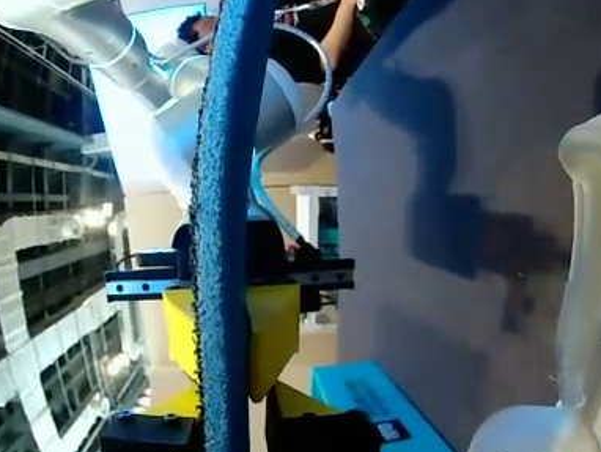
4 ft: is the spot at (321, 229) farther than that from the camera?
a. Yes b. No
a. Yes

how far away is the spot at (446, 85) from the camera in this shot
a. 1.3 ft b. 0.8 ft
a. 1.3 ft

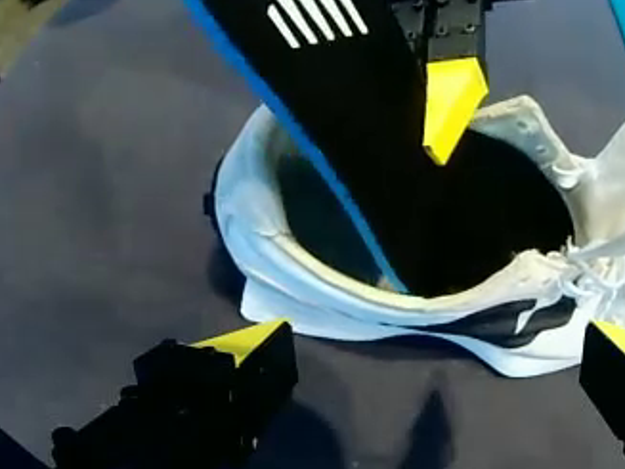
0.4 ft: is the spot at (193, 29) farther than that from the camera?
a. No b. Yes
b. Yes

how far away is the spot at (367, 39) from the camera in this shot
a. 0.2 ft b. 0.3 ft
b. 0.3 ft

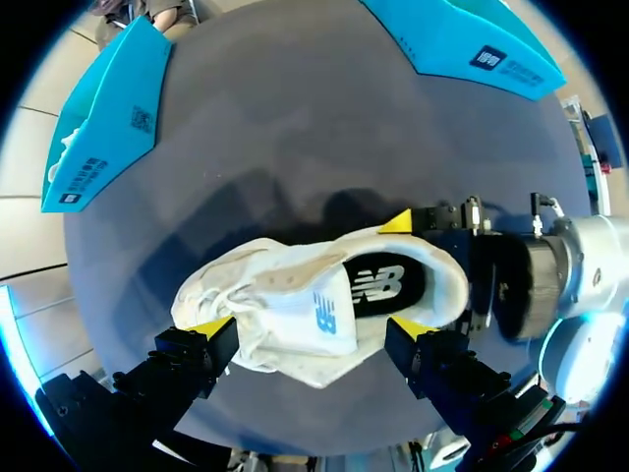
0.3 ft: is the dark insole near (378, 285) farther than that from the camera?
a. No b. Yes
b. Yes

how far away is the spot at (142, 245) from the camera in this shot
a. 0.4 ft b. 0.2 ft c. 0.8 ft
c. 0.8 ft

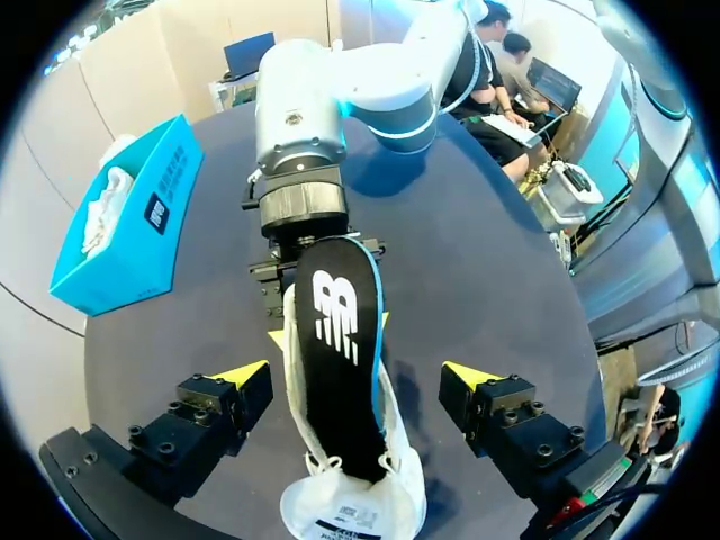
0.7 ft: is the insole near (334, 339) farther than that from the camera?
a. Yes b. No
b. No

how far away is the spot at (208, 98) from the camera in this shot
a. 4.5 ft b. 2.7 ft
a. 4.5 ft

